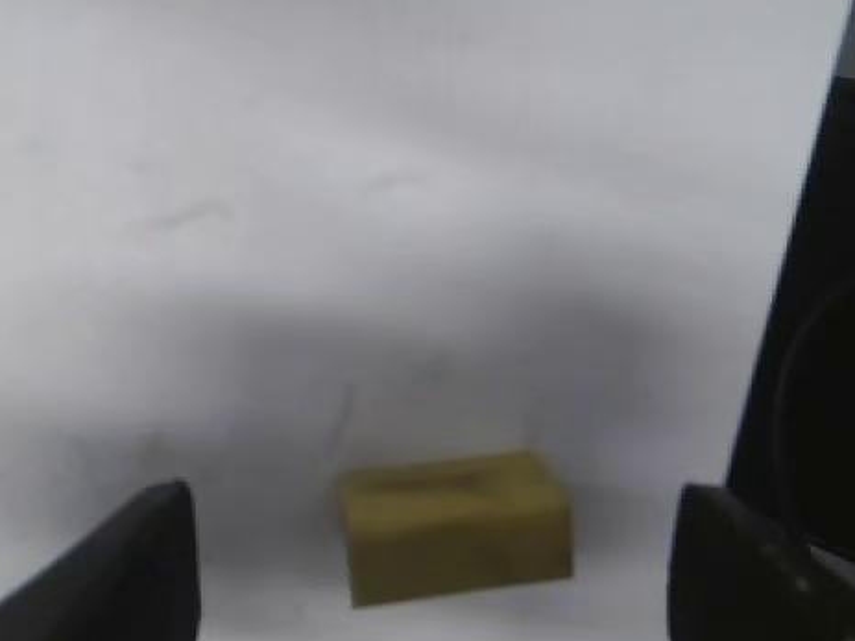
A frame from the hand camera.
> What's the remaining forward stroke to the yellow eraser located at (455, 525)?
Estimated 10 millimeters.
